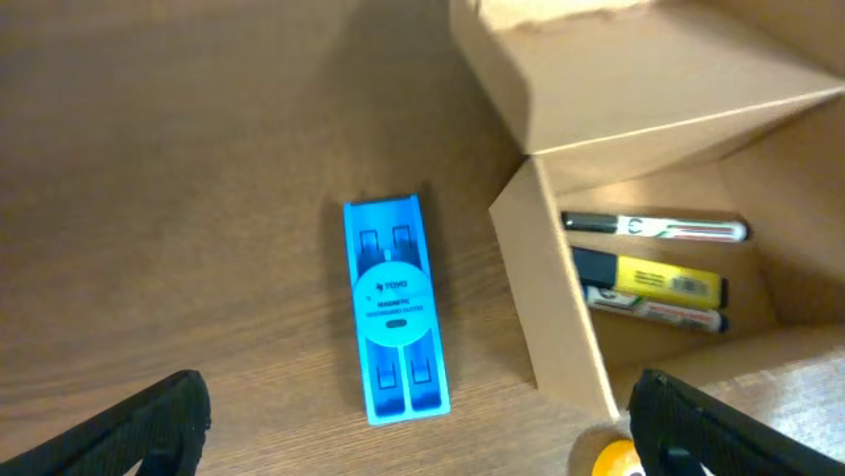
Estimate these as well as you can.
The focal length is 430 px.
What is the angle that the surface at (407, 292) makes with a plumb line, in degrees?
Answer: 89°.
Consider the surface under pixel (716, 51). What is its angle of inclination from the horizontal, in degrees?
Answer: 30°.
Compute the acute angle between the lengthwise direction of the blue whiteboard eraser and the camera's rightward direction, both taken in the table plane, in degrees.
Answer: 82°.
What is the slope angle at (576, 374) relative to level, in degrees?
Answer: 90°.
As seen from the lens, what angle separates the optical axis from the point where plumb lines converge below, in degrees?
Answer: 12°.
